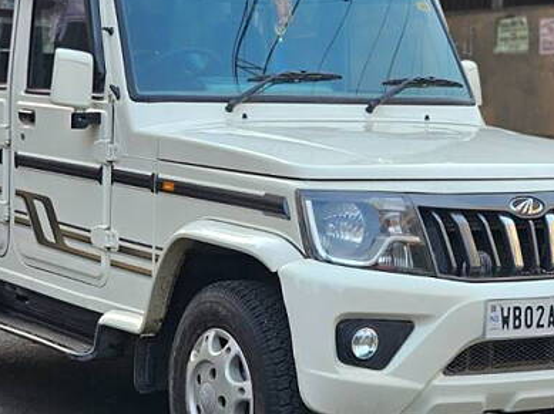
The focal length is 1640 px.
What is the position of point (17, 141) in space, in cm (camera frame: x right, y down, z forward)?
(-116, -29, 733)

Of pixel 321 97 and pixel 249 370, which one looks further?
pixel 321 97

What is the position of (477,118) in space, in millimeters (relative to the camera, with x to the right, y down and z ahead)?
(886, -390, 7242)

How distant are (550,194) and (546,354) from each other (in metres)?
0.56

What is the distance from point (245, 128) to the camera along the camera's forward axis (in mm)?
6398

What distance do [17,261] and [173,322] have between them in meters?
1.29

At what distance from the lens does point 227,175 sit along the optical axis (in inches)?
229

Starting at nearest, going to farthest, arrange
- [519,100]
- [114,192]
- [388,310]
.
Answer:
[388,310]
[114,192]
[519,100]

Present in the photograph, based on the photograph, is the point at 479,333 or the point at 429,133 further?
the point at 429,133

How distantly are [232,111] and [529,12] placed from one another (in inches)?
358

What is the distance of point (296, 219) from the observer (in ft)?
17.8

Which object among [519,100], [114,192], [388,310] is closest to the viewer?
[388,310]

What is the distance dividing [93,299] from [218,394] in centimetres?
113

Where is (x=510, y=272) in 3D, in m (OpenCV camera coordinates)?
(0.79, 0.22, 5.55)

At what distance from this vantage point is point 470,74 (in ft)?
24.3

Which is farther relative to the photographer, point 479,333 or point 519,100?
point 519,100

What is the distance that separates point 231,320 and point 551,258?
1122 millimetres

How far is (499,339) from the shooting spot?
5.45 meters

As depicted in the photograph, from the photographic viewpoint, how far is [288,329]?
553cm

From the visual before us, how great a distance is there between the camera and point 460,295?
17.7 ft

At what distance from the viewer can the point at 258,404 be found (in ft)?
18.1

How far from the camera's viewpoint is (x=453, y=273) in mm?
5455

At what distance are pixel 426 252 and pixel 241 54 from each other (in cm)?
168
